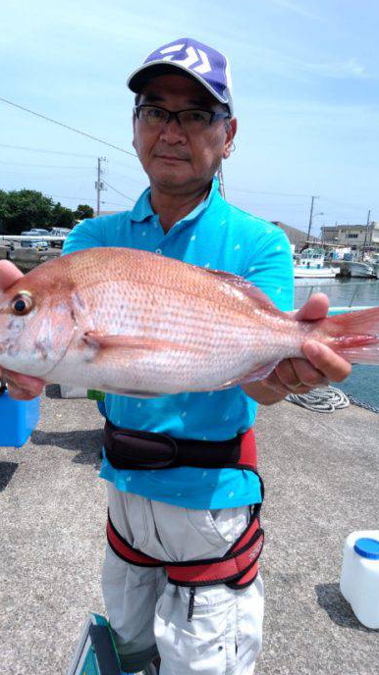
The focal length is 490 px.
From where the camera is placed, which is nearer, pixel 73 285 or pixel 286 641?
pixel 73 285

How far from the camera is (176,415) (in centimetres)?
167

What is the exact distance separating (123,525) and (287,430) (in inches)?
164

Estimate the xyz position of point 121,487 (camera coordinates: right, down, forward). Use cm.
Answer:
(-25, 54, 174)

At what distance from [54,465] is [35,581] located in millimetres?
1492

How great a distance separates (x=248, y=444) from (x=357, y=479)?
335 cm

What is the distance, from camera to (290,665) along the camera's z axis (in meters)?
2.54

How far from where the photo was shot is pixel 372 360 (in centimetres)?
143

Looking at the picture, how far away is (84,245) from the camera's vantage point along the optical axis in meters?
1.90

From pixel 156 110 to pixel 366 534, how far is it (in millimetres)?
2688

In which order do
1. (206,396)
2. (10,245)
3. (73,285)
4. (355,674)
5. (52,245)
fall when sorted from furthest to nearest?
1. (52,245)
2. (10,245)
3. (355,674)
4. (206,396)
5. (73,285)

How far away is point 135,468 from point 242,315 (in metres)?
0.66

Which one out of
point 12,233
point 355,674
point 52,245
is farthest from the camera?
point 12,233

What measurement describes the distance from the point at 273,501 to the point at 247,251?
302cm

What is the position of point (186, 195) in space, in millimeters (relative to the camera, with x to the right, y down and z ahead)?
(-12, -506, 1745)

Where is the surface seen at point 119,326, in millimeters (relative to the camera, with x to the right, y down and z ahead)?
(-200, -32, 1385)

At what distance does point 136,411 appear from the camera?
173 centimetres

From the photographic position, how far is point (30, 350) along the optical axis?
1365 mm

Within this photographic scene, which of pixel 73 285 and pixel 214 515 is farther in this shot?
pixel 214 515

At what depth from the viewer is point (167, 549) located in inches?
67.5

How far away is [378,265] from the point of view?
49.8 m

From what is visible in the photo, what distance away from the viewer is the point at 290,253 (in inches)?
68.0

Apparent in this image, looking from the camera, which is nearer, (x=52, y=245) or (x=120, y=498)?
(x=120, y=498)
